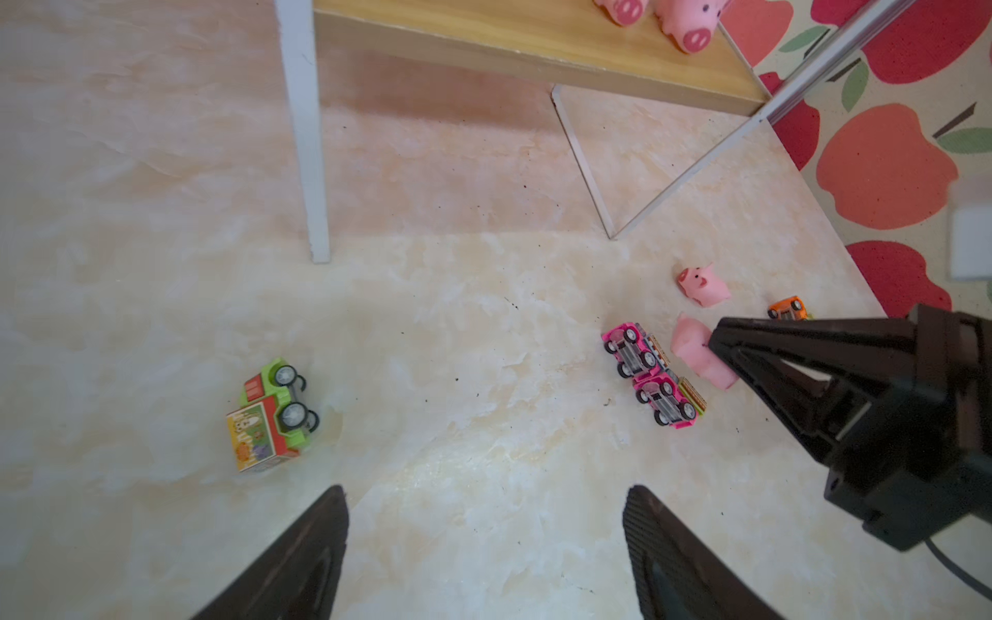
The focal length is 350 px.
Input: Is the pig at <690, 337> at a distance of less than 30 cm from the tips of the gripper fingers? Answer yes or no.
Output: Yes
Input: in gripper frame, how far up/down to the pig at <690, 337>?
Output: Down: 2.2 cm
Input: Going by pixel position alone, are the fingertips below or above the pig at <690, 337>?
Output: Below
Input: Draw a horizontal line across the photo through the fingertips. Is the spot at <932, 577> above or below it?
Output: Below
